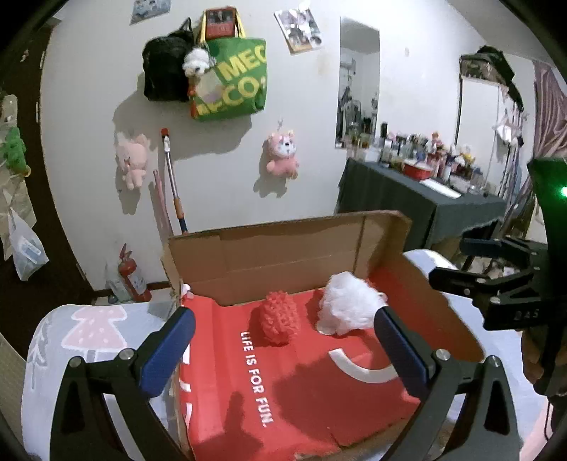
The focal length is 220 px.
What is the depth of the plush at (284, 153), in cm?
107.5
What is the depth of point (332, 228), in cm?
30.9
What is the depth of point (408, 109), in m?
1.106
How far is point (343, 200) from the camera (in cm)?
131.8
